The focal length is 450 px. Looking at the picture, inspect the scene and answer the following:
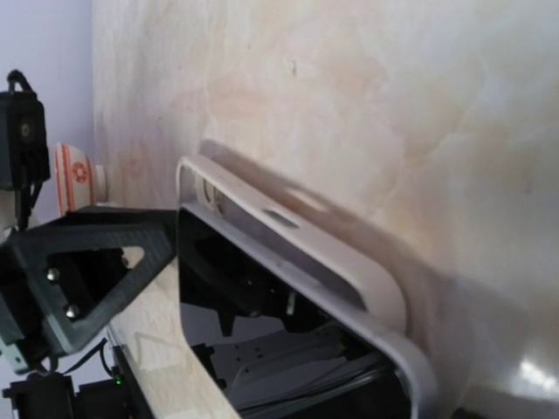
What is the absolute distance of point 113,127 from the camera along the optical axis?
472 millimetres

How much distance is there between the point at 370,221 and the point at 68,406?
0.492m

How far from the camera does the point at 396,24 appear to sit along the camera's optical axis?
0.102 m

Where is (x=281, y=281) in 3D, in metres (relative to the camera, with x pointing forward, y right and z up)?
(0.124, 0.002, -0.020)

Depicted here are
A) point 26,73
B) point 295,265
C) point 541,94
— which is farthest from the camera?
point 26,73

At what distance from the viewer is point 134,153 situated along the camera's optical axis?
0.379 metres

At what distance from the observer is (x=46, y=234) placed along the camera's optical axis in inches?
7.87

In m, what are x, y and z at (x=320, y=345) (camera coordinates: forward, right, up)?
(0.112, 0.012, -0.035)

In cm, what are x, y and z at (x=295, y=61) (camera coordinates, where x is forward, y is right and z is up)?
(14.3, 0.7, 4.9)

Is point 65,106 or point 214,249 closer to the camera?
point 214,249

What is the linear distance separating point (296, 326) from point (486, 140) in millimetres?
70

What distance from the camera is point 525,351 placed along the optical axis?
8.0cm

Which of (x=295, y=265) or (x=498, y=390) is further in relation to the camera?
(x=295, y=265)

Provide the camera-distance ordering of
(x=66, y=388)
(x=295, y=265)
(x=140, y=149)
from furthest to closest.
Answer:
(x=66, y=388) → (x=140, y=149) → (x=295, y=265)

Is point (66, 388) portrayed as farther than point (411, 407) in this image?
Yes

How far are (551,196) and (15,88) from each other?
11.79 inches

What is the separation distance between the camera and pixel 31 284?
0.201m

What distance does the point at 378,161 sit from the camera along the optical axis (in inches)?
4.46

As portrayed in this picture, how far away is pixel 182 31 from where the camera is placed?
242 mm

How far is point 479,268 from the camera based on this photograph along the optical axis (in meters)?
0.089

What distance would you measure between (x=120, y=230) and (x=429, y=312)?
0.492 ft

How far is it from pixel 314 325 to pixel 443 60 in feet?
0.235

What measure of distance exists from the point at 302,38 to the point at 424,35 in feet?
0.170
